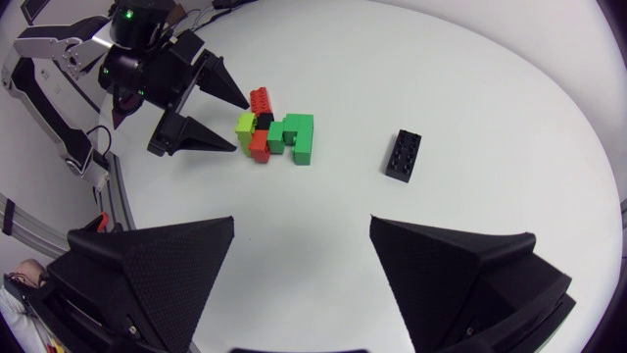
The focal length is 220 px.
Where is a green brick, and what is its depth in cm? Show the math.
Pixel: (275, 133)
Opposite edges: (275, 122), (275, 153)
Size in the image = 153 - 122 = 31 px
Actual size ≈ 4.3 cm
Depth = focal length × actual size / size in the image = 220 × 4.3 / 31 = 30.5 cm
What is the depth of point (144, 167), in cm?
39.5
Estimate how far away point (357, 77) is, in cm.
36.6
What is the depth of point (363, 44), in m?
0.42
